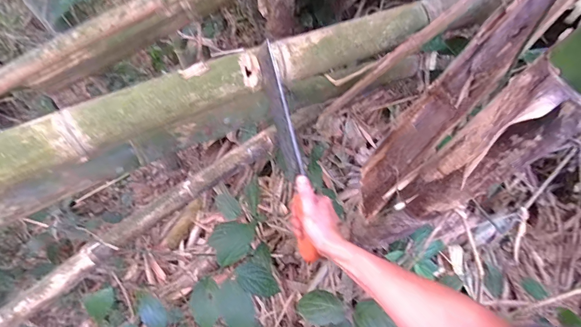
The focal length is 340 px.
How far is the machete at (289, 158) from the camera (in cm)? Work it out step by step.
Opposite edges: (265, 41), (312, 262)
Actual size ≈ 39.0 cm
Size in pixels = √((312 - 265)² + (262 - 41)²) = 226 px
Depth = focal length × actual size / size in pixels = 340 × 39.0 / 226 = 58.7 cm
